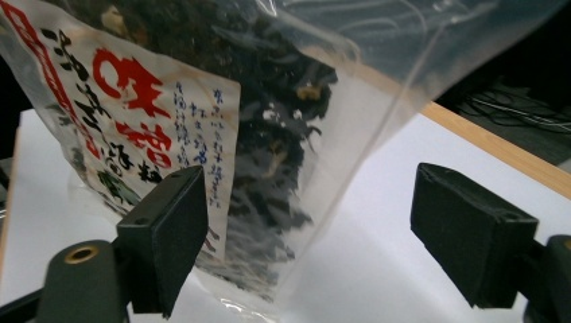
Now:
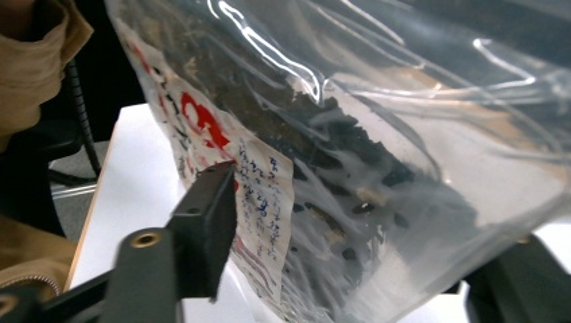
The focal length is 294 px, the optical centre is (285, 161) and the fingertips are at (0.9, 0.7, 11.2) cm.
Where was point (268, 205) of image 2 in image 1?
[206, 150]
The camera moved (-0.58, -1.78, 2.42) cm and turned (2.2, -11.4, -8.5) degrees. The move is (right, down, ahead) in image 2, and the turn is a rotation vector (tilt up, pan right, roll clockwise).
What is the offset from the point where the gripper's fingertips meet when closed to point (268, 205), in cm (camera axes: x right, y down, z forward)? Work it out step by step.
In image 1: (206, 150)
Lens distortion: small
Corrected for the turn = (206, 150) rotated by (-2.2, 11.4, 8.5) degrees = (268, 155)
Parallax in y = 155 - 205 = -50 px
Pixels from centre = 155 - 161 = -6 px
Depth = (focal length × move down - pixels from centre × move ahead) / parallax = (294 × (-1.78) - (-6) × 2.42) / (-50) = (-523.32 - (-14.52)) / (-50) = -508.8 / (-50) = 10.2 cm
Right of the camera = (x - centre x) × depth / focal length = (268 - 285) × 10.2 / 294 = -0.6 cm
Down from the camera = (y - centre y) × depth / focal length = (205 - 161) × 10.2 / 294 = 1.5 cm
Offset = (right, down, depth) - fingertips = (-0.6, 1.5, 10.2) - (0.9, 0.7, 11.2) = (-1.5, 0.8, -1.0) cm
If I closed now, would that point be between the fingertips? yes
